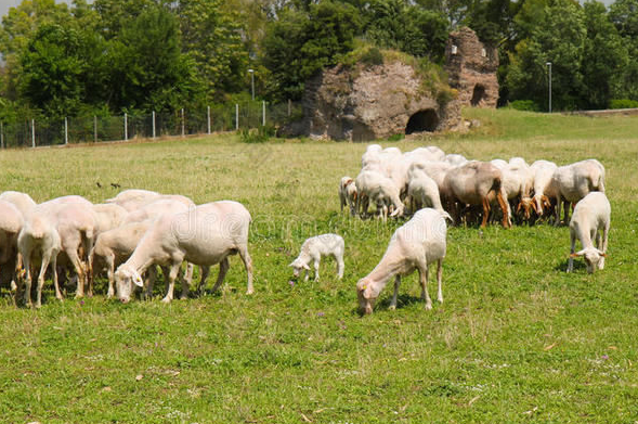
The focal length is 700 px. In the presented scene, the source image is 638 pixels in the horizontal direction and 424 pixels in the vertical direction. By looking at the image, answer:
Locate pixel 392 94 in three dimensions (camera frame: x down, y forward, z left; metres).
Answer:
(-6.56, 39.37, -4.13)

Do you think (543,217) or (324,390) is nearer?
(324,390)

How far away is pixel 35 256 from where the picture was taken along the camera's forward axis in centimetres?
951

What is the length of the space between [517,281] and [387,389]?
4454mm

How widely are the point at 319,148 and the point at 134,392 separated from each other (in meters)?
28.3

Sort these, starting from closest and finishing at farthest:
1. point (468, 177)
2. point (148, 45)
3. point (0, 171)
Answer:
1. point (468, 177)
2. point (0, 171)
3. point (148, 45)

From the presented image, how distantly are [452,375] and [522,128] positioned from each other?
1457 inches

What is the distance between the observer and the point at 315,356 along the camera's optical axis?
7.52m

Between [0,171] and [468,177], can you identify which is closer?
[468,177]

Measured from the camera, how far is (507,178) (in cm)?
1406

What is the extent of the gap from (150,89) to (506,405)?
49.6 metres

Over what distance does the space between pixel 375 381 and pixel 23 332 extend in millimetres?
4338

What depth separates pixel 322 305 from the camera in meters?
9.42

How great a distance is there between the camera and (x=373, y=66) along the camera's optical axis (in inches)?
1566

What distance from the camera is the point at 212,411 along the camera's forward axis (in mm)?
6184

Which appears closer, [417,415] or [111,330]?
[417,415]

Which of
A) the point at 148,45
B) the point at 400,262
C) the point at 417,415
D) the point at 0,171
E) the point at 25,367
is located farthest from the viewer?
the point at 148,45

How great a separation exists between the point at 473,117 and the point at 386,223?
31.6 meters

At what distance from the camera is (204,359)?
24.1 feet

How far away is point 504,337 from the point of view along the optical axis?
7902 millimetres

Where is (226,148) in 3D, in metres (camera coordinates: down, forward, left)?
(-3.36, 36.96, 4.85)

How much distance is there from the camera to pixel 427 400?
6.32 metres

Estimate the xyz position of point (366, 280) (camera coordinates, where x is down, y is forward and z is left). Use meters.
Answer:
(0.85, 8.78, -0.60)
